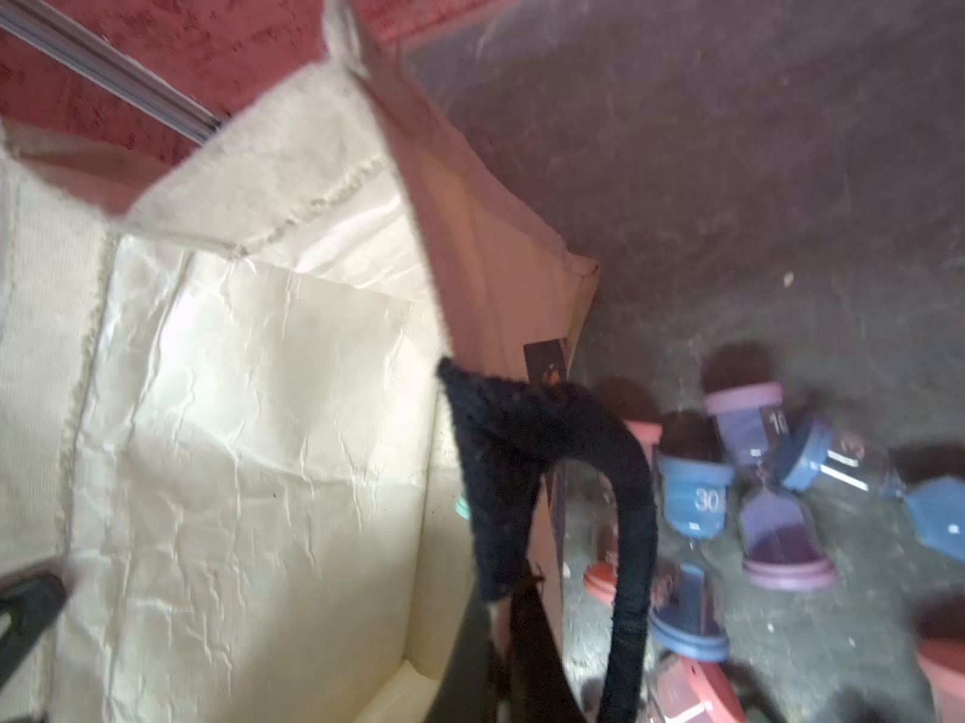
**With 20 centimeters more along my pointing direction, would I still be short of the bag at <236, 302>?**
No

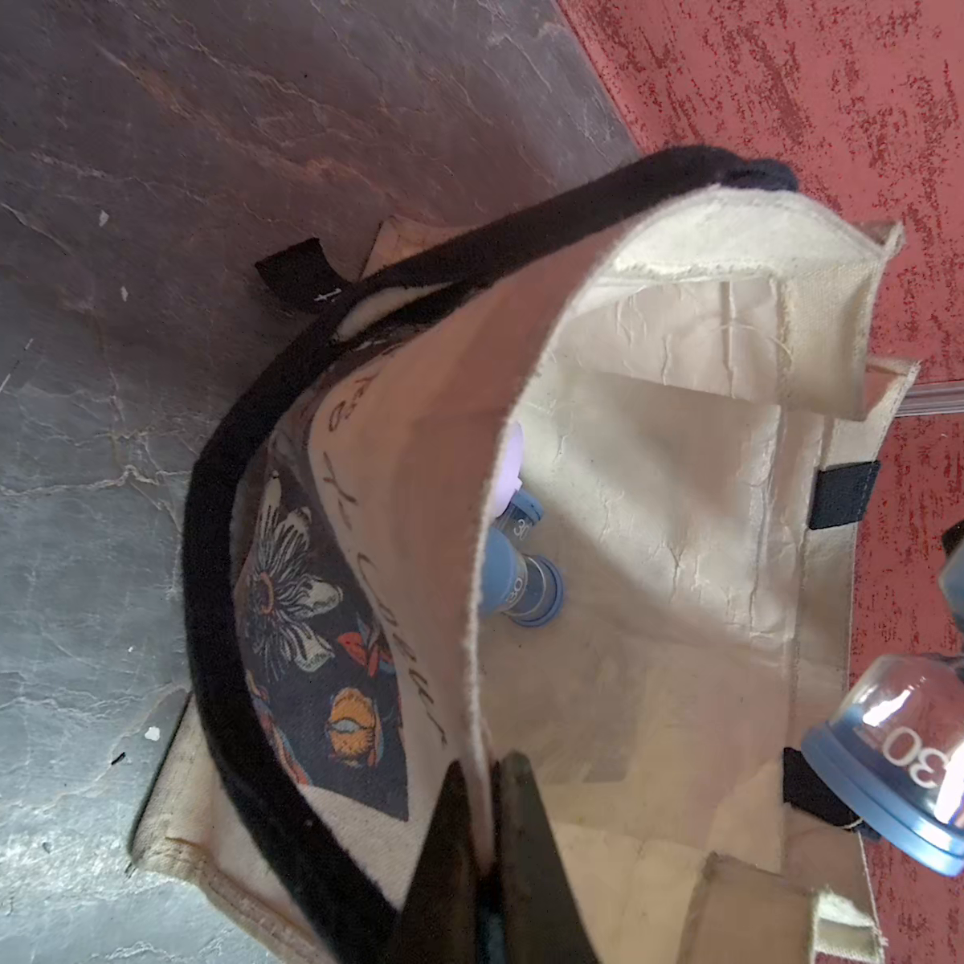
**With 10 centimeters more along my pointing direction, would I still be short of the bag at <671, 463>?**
Yes

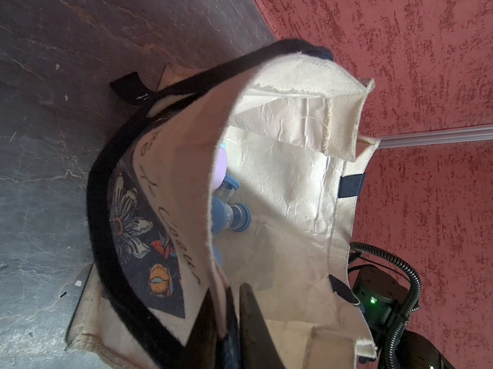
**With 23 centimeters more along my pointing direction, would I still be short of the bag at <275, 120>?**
No

